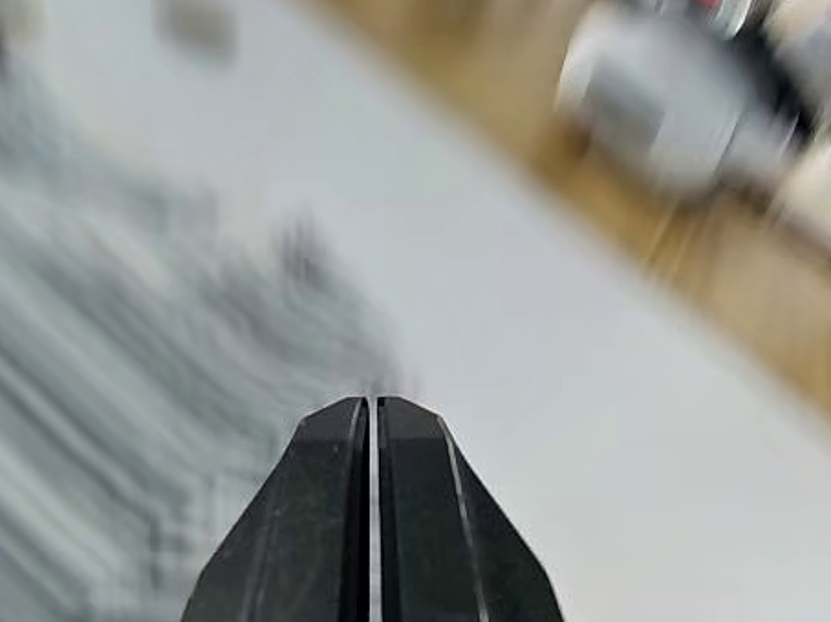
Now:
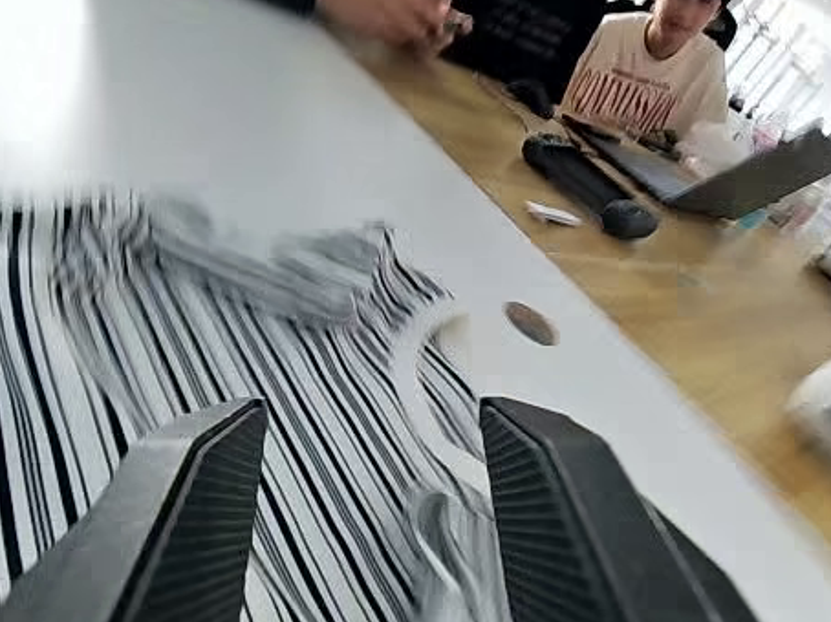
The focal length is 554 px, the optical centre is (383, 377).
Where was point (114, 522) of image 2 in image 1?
on the gripper
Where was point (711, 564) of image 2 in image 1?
on the gripper
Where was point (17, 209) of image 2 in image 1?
out of view
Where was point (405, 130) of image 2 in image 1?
out of view
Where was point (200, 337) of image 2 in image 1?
out of view
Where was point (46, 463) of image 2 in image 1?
out of view
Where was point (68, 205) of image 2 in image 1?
out of view
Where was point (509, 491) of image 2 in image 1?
on the gripper
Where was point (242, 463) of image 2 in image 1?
on the gripper
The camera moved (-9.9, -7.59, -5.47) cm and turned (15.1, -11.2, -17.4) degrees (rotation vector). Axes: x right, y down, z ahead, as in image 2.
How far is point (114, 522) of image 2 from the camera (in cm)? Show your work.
Match in image 1: it moves with the camera, so can't triangulate
Depth ≈ 6.4 cm
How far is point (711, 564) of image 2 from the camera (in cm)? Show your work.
Match in image 1: it moves with the camera, so can't triangulate
Depth ≈ 6.0 cm
